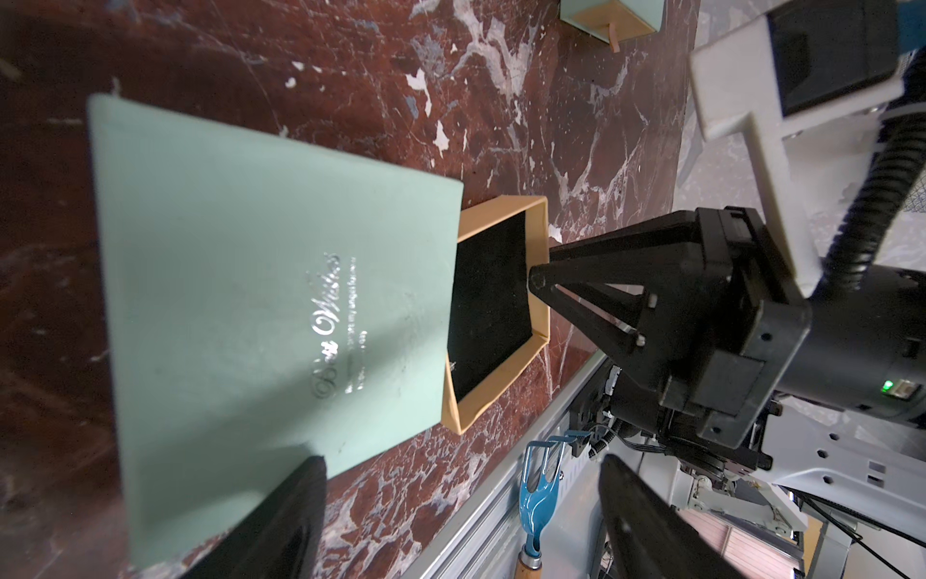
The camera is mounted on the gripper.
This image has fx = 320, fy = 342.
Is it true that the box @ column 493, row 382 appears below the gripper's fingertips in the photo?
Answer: No.
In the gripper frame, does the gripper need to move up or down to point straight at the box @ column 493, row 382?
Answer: down
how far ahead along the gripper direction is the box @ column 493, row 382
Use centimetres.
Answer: 7.9
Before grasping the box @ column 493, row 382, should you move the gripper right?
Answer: Yes.
